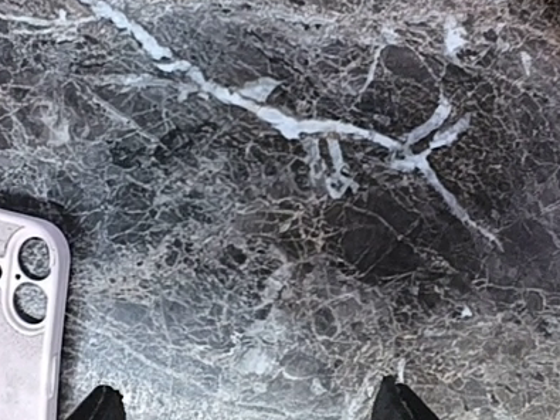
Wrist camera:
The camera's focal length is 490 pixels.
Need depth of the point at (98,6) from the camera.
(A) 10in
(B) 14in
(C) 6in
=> C
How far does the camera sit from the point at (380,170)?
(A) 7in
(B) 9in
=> A
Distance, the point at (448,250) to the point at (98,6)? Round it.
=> 6in
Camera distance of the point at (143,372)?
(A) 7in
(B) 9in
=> A
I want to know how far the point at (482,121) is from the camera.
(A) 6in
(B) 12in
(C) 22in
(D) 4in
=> A
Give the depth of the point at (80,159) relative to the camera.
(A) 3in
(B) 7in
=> B
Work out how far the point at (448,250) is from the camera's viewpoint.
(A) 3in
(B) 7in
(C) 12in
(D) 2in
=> B
